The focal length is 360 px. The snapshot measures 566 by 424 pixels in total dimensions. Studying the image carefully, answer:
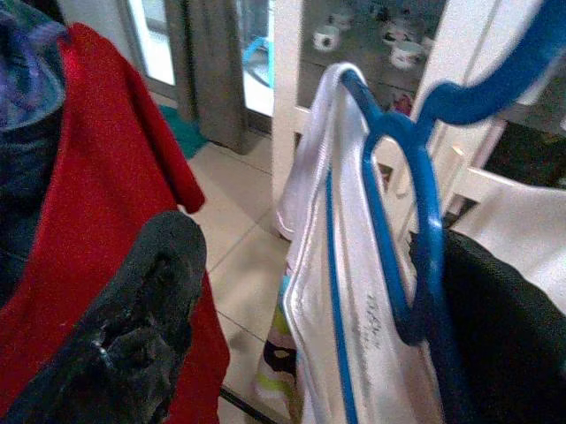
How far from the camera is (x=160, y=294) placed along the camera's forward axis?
0.072 m

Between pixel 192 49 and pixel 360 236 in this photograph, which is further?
pixel 192 49

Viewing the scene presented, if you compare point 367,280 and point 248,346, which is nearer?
point 367,280

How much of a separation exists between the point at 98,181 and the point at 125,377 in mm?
219

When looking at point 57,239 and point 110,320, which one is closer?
point 110,320

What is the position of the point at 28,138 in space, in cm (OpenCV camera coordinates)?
(-15.4, -4.3, 21.7)

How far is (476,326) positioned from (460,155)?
0.639 metres

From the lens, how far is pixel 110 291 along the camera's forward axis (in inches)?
2.64

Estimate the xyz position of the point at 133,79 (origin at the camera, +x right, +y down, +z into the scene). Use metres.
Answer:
(-0.124, -0.108, 0.299)

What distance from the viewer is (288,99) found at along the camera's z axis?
32.03 inches

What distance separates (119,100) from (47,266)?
0.433 ft

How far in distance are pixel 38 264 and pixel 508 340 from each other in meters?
0.240

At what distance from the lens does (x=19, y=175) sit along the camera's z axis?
21.9cm

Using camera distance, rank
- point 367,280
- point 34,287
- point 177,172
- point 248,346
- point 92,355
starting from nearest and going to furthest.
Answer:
point 92,355, point 367,280, point 34,287, point 177,172, point 248,346

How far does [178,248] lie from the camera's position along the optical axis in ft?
0.274

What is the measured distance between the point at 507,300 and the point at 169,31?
133.2 cm

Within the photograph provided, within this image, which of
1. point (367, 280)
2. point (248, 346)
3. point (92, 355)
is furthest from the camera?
point (248, 346)

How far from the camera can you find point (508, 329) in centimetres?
6.5

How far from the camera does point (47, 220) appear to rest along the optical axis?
0.218m

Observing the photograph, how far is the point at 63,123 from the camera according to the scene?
0.230 m

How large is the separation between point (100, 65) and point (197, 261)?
0.237m

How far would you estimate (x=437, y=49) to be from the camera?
542 millimetres

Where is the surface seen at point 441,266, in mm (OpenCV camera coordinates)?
(37, 13, 82)
